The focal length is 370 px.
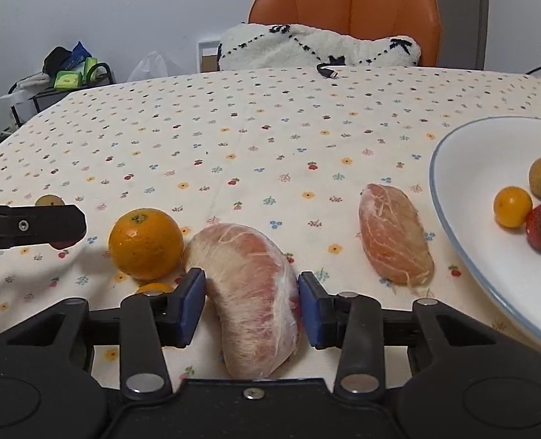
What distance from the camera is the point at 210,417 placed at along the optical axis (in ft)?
0.17

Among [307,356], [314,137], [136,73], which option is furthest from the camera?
[136,73]

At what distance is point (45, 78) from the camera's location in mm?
1543

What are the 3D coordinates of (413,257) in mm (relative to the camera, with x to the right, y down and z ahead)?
(67, 19, 164)

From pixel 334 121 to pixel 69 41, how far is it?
188.3 centimetres

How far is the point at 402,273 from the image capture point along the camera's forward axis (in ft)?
0.53

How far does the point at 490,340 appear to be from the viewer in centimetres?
6.9

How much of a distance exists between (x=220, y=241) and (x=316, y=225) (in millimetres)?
75

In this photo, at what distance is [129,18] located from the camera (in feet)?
4.85

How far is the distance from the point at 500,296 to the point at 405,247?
2.37 inches

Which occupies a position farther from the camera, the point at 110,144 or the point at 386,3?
the point at 386,3

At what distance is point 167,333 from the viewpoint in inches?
3.73

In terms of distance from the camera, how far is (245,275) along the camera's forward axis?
13.4cm

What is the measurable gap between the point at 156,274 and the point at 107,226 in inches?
2.88

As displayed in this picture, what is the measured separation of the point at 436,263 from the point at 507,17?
4.986 ft

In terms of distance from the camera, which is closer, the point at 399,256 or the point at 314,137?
the point at 399,256

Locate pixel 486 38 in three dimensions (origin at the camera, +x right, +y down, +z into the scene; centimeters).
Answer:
(101.4, -80.4, 132.3)

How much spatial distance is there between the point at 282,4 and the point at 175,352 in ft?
2.81

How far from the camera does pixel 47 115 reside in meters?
0.41

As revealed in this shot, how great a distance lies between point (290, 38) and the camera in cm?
72.5

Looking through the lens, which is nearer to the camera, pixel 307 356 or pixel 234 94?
pixel 307 356

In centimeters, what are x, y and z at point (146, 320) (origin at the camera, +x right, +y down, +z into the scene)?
(-2.9, 2.4, 8.1)

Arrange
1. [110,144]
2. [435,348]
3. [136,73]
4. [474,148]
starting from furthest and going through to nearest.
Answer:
[136,73], [110,144], [474,148], [435,348]
